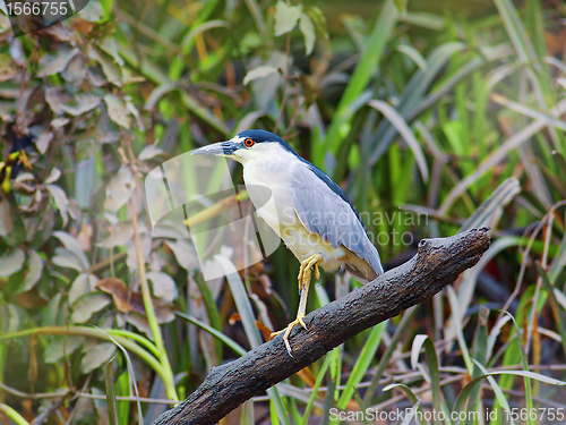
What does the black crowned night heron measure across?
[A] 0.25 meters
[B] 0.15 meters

[B]

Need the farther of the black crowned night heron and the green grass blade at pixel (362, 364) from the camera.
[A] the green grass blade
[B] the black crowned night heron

[A]

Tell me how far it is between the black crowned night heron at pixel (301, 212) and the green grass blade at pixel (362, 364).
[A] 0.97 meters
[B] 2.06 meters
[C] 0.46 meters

[C]

